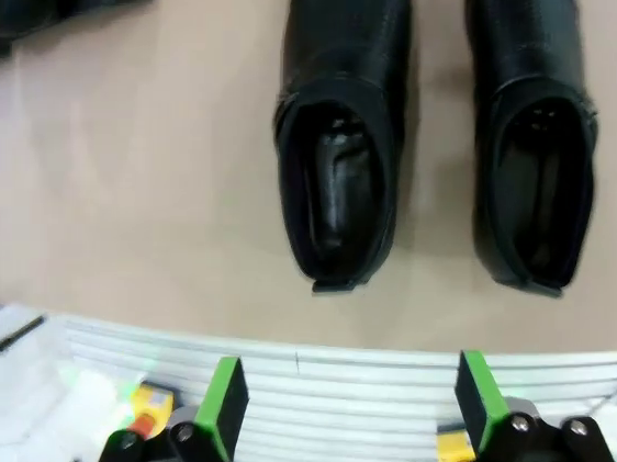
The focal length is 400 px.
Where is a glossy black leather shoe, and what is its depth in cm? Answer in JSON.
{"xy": [320, 96], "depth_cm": 19.7}
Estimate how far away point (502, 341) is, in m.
0.33
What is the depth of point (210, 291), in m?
0.36
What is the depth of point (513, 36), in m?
0.19
